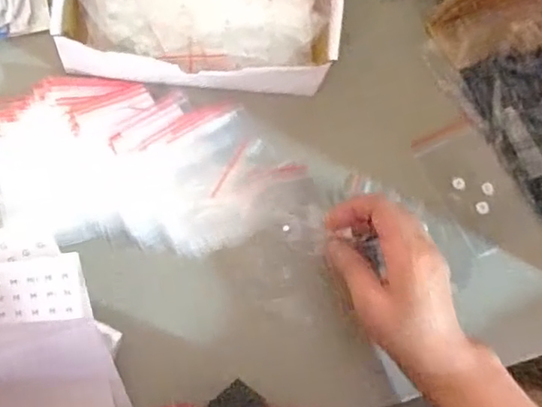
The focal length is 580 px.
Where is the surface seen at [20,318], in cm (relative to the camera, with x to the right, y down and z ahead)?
(-17.9, 8.3, 39.4)

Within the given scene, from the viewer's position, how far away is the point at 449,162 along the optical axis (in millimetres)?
569

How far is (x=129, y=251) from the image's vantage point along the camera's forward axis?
47.9 cm

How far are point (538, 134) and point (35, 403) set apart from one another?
1.478 feet

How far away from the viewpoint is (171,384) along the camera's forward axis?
18.83 inches

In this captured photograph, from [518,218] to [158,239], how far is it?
0.30 m

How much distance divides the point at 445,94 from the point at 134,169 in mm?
289

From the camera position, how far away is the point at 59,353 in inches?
16.73

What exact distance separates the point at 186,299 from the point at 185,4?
0.27 metres

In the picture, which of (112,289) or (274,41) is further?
(274,41)

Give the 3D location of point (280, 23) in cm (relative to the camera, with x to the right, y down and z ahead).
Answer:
(0.5, -16.2, 53.1)

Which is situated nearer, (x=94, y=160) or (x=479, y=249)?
(x=94, y=160)

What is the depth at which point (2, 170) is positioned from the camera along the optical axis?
0.47m

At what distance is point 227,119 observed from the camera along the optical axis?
1.711ft

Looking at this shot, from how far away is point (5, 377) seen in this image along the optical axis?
40.8 cm

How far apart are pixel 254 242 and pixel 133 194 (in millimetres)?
110

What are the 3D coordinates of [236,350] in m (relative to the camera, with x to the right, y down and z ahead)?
(-0.032, 0.121, 0.492)

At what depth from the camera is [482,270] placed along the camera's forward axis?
1.746 feet

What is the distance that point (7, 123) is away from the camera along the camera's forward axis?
1.550 feet

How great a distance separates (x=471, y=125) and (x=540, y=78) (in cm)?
7.3
